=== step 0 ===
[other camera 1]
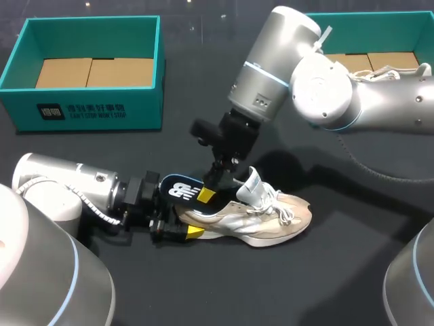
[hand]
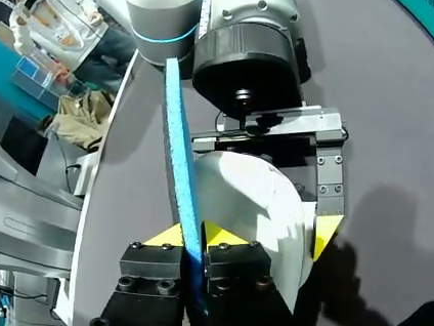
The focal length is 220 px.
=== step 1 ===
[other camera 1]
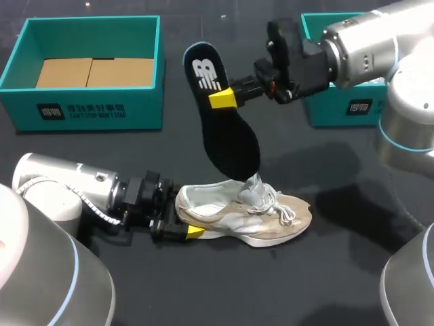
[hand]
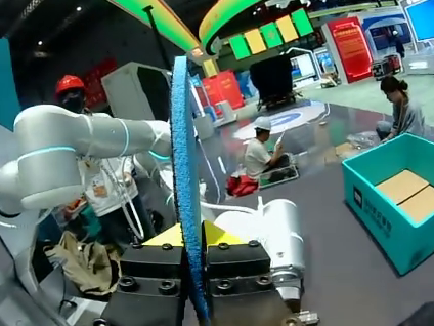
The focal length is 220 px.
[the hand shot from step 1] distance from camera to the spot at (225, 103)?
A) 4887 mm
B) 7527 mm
B

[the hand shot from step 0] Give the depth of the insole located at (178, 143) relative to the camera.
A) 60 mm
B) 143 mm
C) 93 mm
C

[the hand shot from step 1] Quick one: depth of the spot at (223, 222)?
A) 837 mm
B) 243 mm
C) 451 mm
C

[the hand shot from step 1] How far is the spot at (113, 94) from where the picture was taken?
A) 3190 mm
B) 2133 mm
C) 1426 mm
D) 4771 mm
D

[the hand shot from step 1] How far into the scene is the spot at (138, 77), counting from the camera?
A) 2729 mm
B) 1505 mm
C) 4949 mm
C

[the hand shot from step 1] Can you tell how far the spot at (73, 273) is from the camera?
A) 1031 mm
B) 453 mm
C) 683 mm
A

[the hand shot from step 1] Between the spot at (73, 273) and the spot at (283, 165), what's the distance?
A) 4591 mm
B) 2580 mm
B

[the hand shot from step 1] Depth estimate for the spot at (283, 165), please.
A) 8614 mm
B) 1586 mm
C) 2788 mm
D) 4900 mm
C

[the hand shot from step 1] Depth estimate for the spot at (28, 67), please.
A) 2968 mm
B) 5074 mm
B

